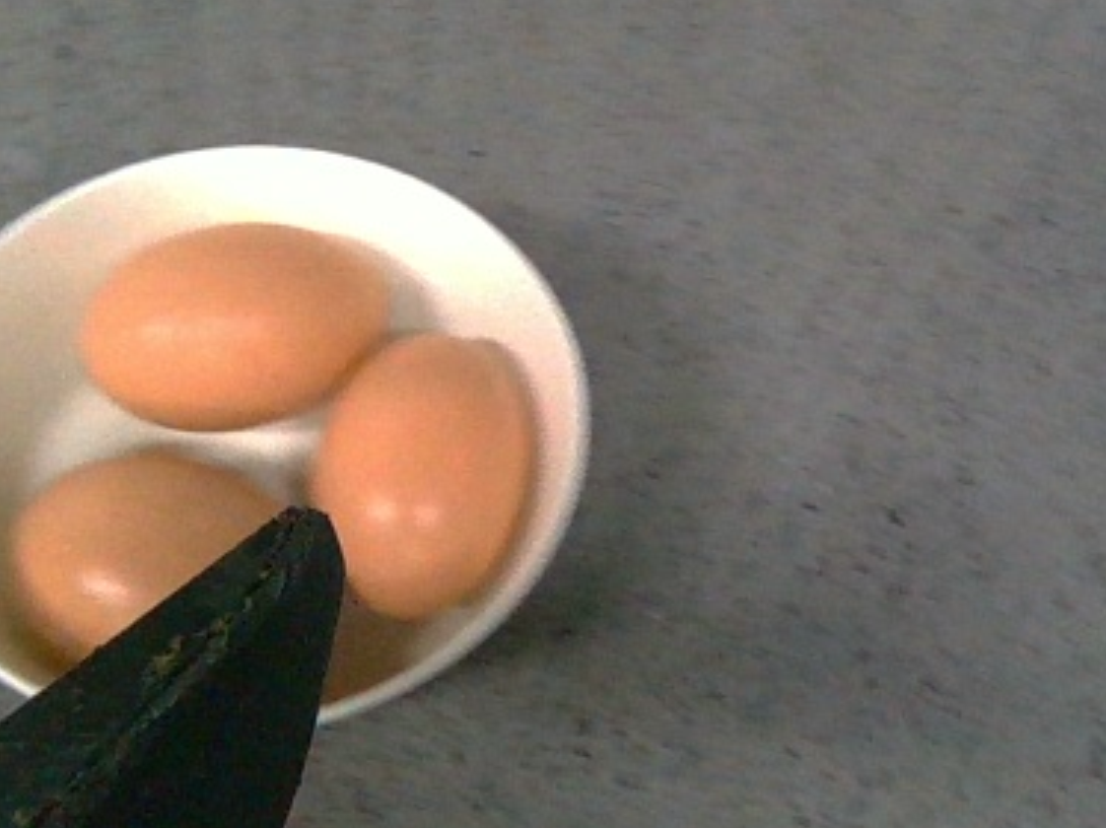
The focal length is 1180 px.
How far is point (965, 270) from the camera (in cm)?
33.0
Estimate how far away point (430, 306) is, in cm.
25.3
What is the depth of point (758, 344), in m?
0.299
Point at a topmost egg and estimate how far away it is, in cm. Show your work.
Location: (229, 326)
Opposite edges: (81, 326), (385, 326)
Size in pixels = 385 − 81 = 304 px
True size ≈ 5.7 cm
Distance from the camera = focal length × true size ÷ size in pixels = 1180 × 5.7 ÷ 304 = 22.1 cm
